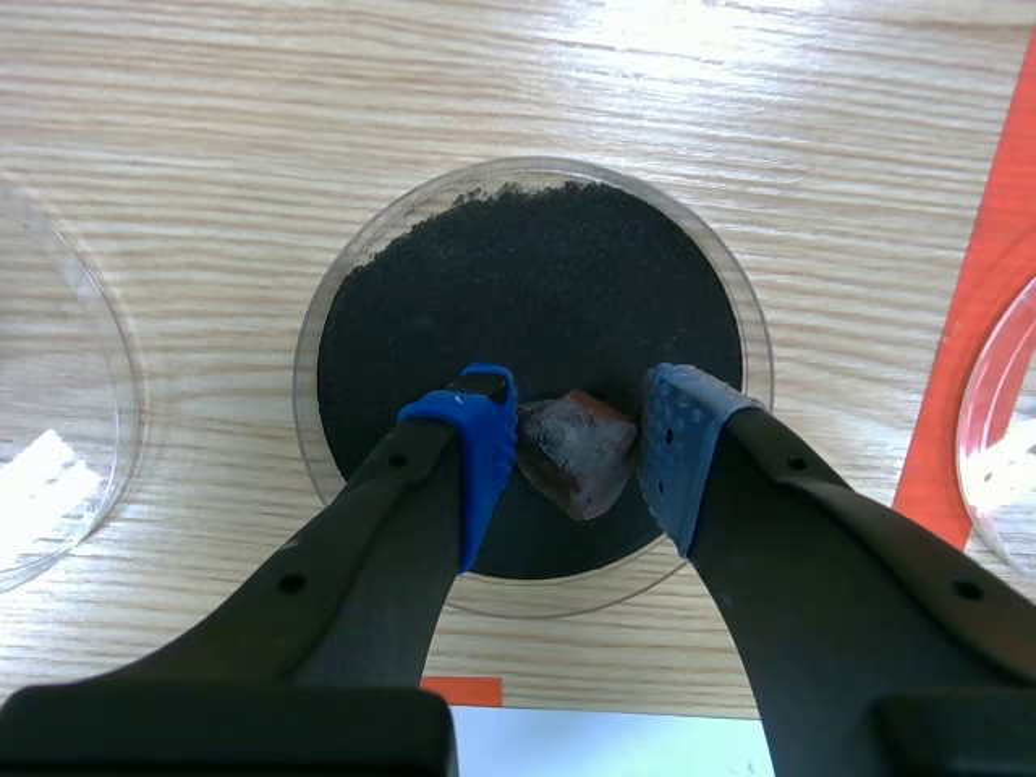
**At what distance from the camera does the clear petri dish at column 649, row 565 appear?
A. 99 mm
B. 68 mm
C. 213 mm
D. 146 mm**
D

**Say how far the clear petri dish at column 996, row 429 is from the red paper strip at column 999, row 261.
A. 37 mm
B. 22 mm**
A

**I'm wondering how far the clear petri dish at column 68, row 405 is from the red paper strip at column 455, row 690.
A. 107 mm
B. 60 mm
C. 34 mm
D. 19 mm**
A

